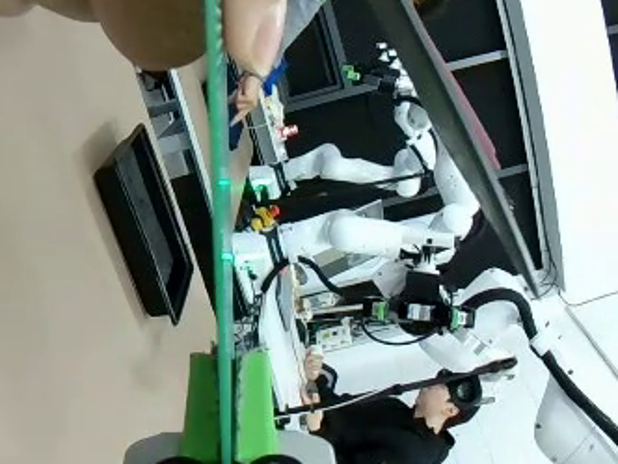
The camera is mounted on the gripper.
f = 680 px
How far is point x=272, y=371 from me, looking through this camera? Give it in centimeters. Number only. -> 210.0
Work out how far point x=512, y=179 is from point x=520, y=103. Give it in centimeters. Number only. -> 57.9
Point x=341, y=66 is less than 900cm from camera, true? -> yes
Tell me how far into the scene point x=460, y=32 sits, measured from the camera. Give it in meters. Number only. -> 4.566
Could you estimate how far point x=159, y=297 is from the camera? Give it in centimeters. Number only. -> 66.0
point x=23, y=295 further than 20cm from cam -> yes
